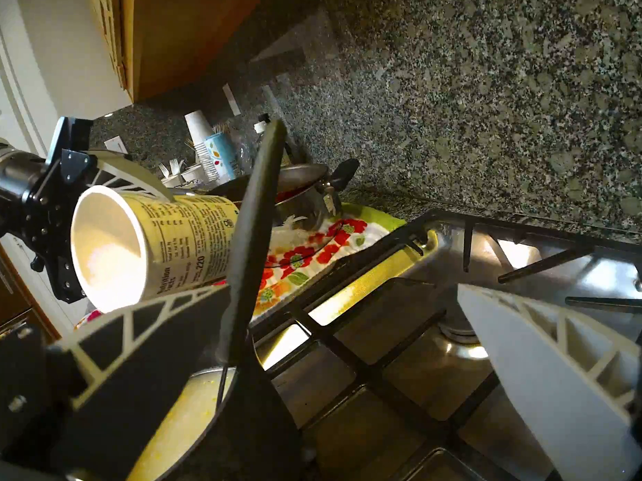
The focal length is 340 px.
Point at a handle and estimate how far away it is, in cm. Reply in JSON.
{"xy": [249, 246], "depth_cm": 15.3}
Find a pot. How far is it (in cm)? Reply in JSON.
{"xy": [308, 208], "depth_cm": 51.9}
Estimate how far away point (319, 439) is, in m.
0.22
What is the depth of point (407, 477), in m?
0.18
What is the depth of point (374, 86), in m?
0.55
